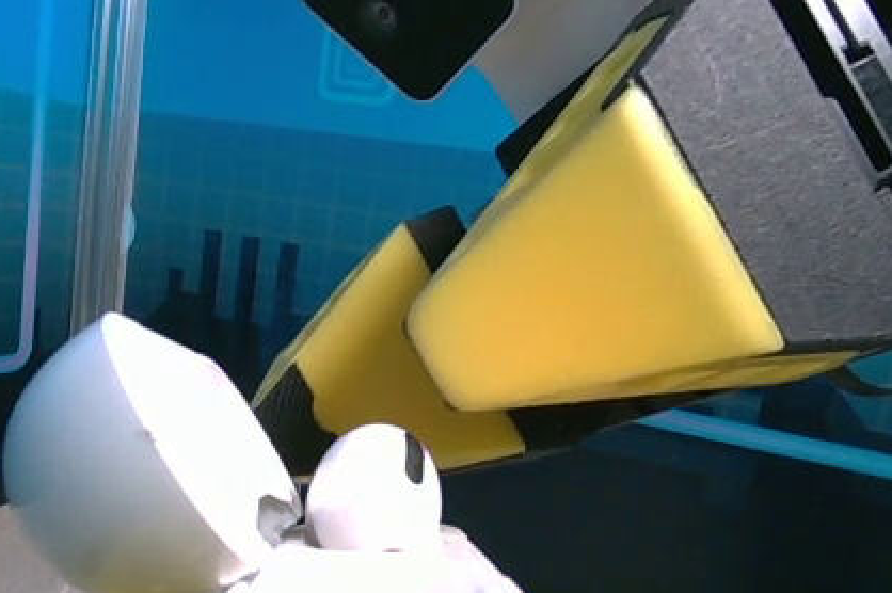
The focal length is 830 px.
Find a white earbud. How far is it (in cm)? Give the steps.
Pixel: (376, 481)
Endpoints: (310, 487), (438, 487)
Apparent size = 438 - 310 = 128 px
Physical size: about 1.3 cm
Depth = focal length * physical size / apparent size = 830 * 1.3 / 128 = 8.4 cm
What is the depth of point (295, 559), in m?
0.07
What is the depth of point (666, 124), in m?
0.09
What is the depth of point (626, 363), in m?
0.10
